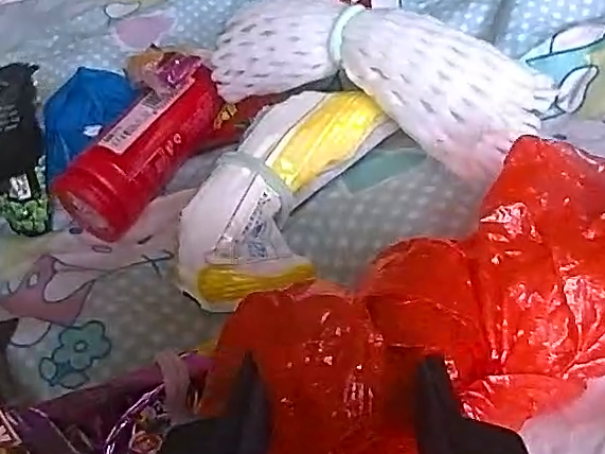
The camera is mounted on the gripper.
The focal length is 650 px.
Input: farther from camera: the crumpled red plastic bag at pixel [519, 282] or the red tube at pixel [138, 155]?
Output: The red tube.
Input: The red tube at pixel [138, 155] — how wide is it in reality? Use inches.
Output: 1.3 inches.
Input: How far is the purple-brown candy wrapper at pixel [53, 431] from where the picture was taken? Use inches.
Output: 5.9 inches.
